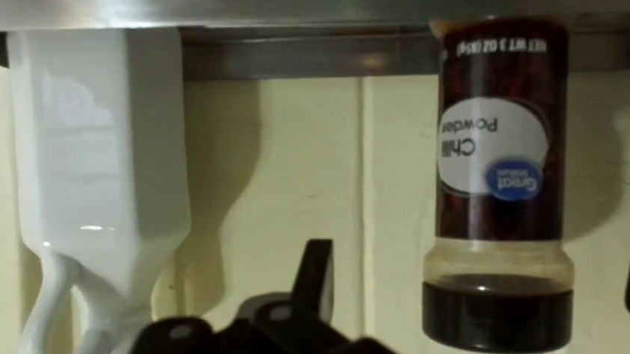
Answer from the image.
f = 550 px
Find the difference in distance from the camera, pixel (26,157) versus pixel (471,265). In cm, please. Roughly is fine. Estimated 3 centimetres.
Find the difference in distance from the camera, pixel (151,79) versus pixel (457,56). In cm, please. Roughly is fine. Estimated 3 centimetres.
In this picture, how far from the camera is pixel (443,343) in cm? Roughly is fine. Roughly 18 centimetres from the viewpoint.
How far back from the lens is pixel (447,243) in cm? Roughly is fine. That's 18 centimetres.
